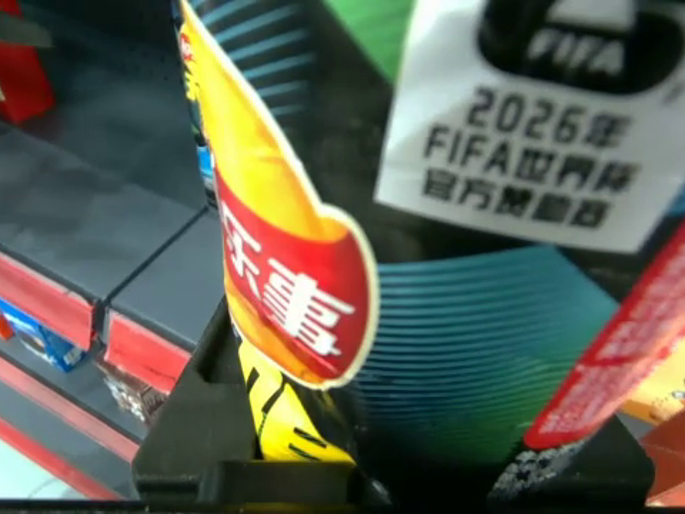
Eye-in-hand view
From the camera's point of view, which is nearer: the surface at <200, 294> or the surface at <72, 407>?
surface at <200, 294>
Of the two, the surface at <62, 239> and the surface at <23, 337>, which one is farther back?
surface at <23, 337>
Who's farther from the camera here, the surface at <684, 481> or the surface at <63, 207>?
surface at <63, 207>
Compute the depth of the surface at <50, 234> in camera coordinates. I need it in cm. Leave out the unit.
42.6
